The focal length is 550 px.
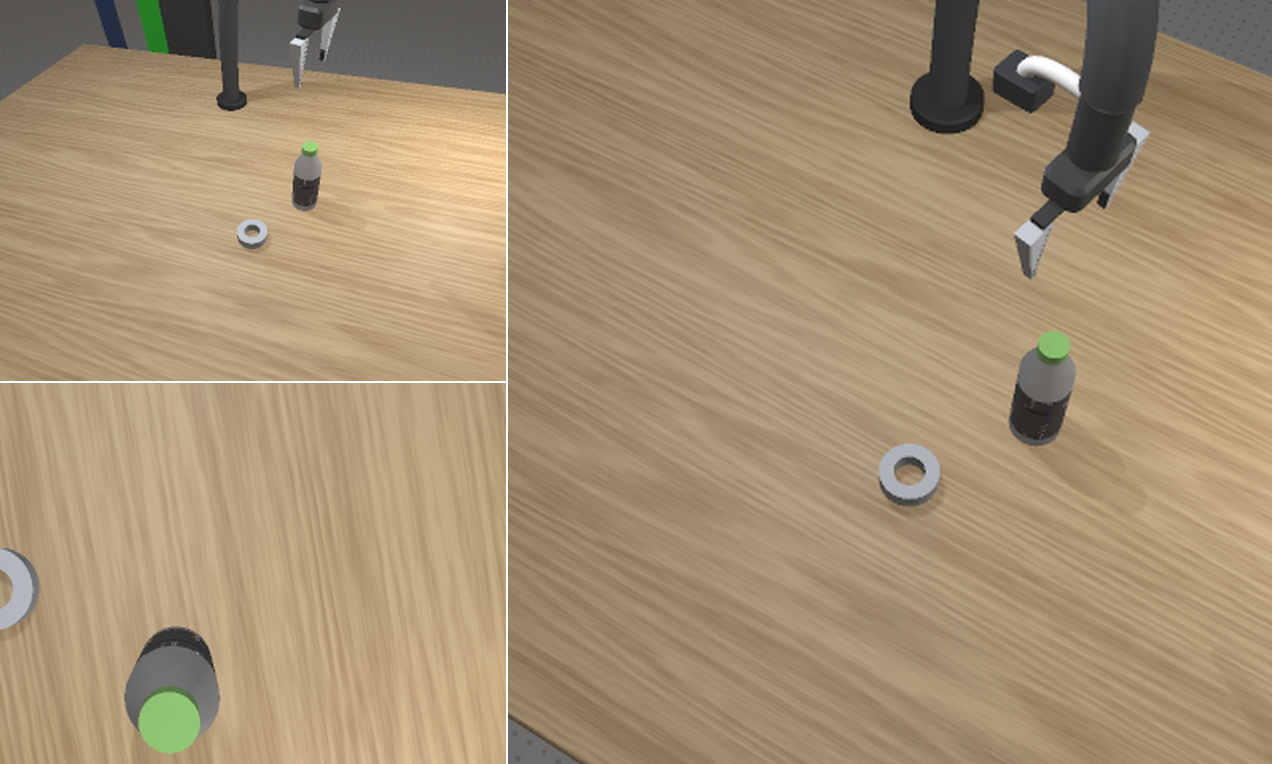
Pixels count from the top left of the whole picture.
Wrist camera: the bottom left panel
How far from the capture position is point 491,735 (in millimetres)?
449

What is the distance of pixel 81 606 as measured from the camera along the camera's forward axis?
409 mm

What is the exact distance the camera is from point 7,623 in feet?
1.26

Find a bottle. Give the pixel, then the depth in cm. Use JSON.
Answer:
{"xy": [172, 703], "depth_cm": 26.5}

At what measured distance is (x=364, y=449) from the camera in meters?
0.43
